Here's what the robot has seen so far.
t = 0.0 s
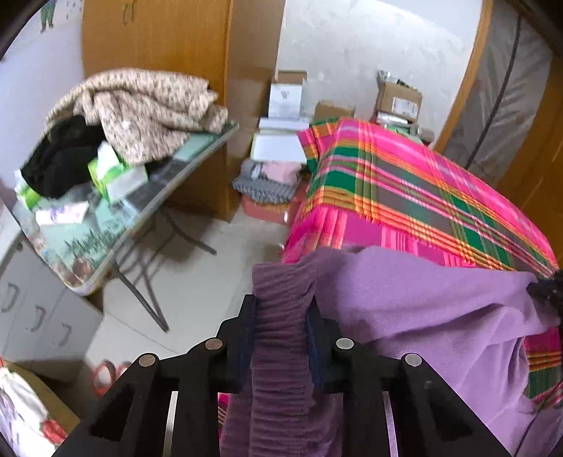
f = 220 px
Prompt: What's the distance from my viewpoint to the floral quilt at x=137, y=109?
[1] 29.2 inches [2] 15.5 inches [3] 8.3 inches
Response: [2] 15.5 inches

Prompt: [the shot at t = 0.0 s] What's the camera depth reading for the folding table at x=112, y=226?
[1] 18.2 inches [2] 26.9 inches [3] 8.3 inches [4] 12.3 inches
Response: [4] 12.3 inches

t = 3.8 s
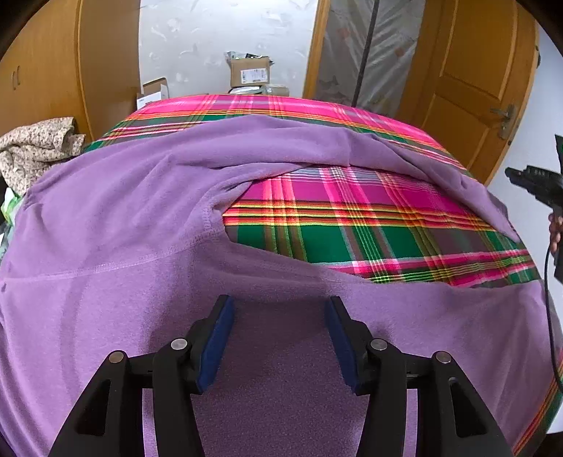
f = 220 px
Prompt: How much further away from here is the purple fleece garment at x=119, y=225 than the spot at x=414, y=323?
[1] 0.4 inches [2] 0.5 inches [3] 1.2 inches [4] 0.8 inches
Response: [3] 1.2 inches

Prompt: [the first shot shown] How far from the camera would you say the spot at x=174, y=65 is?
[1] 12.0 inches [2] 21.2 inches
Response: [2] 21.2 inches

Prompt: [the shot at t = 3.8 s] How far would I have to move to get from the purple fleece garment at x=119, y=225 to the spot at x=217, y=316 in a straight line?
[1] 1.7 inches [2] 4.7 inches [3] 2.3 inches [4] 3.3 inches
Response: [2] 4.7 inches

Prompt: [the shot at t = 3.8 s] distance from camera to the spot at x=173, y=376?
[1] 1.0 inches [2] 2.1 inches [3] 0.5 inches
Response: [2] 2.1 inches

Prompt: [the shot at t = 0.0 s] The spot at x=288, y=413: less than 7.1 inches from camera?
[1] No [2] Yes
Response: [2] Yes

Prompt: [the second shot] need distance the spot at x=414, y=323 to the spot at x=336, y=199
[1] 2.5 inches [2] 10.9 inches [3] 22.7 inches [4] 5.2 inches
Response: [4] 5.2 inches

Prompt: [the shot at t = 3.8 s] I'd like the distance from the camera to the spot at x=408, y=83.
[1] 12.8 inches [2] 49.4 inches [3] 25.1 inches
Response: [2] 49.4 inches

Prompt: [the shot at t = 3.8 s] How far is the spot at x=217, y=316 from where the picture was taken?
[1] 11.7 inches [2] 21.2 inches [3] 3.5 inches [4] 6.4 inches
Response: [3] 3.5 inches

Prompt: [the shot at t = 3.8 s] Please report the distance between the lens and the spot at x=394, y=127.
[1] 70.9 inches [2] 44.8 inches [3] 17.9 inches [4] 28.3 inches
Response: [3] 17.9 inches

